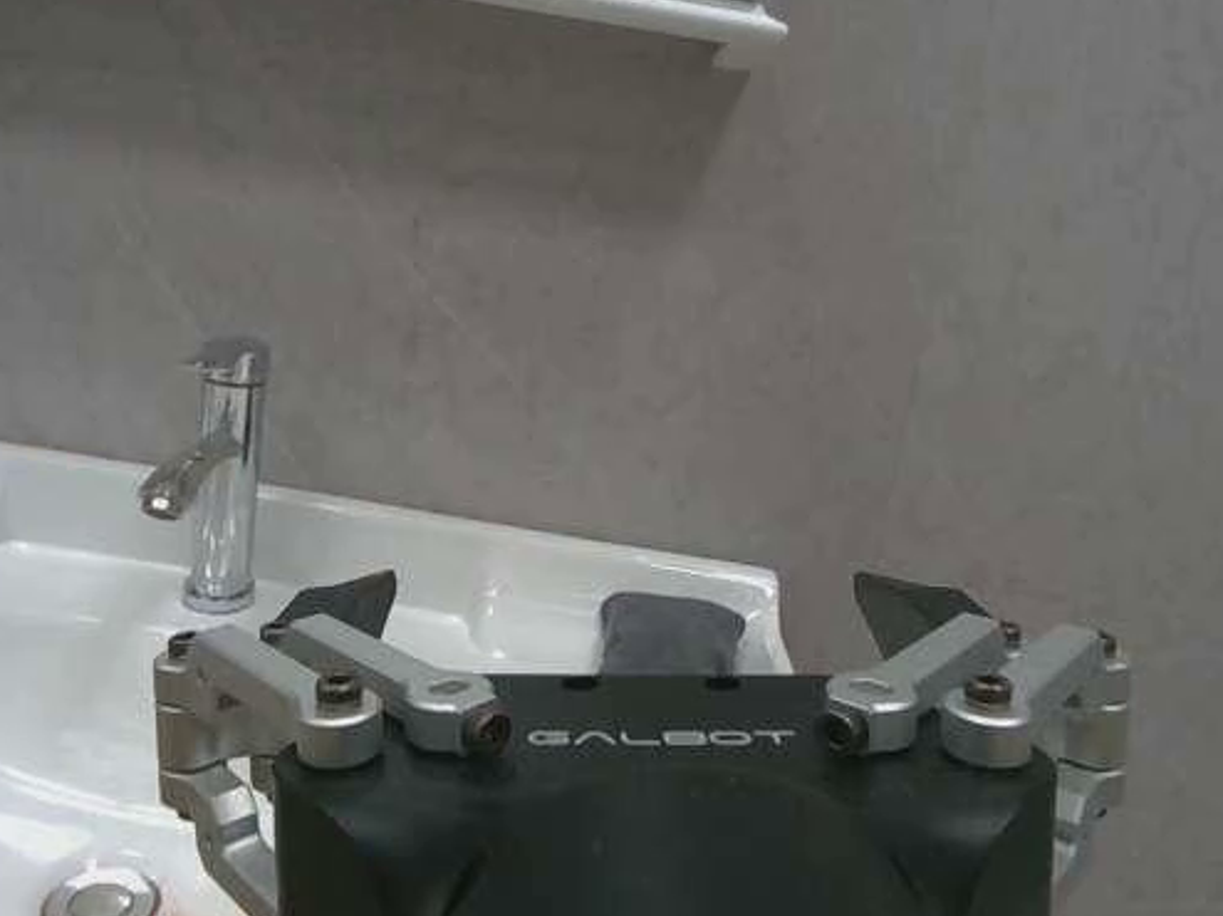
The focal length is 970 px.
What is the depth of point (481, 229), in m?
0.693
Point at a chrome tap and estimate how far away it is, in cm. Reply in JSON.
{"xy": [221, 491], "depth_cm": 64.2}
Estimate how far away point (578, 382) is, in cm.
71.4
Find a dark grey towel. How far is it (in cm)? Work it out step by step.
Pixel: (654, 635)
Opposite edges: (604, 633), (737, 638)
Span in pixels = √((737 − 604)² + (638 − 633)²) = 133 px
Real span ≈ 8.9 cm
Distance = focal length × real span / span in pixels = 970 × 8.9 / 133 = 64.9 cm
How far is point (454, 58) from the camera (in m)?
0.673
